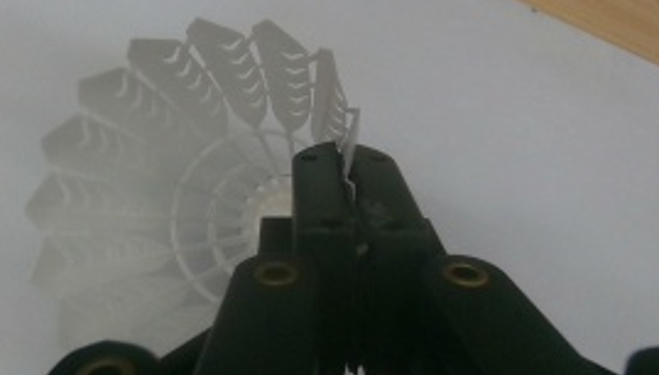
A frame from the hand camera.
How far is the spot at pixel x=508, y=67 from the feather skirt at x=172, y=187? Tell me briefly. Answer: Straight line: 15.9 cm.
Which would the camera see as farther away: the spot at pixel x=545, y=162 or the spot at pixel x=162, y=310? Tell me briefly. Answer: Looks like the spot at pixel x=545, y=162.
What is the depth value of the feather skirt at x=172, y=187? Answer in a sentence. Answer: The feather skirt at x=172, y=187 sits about 15.5 cm away.
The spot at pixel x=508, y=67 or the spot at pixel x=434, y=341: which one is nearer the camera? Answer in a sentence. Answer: The nearer one is the spot at pixel x=434, y=341.
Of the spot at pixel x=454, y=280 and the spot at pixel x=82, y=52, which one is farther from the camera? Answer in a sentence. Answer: My answer is the spot at pixel x=82, y=52.
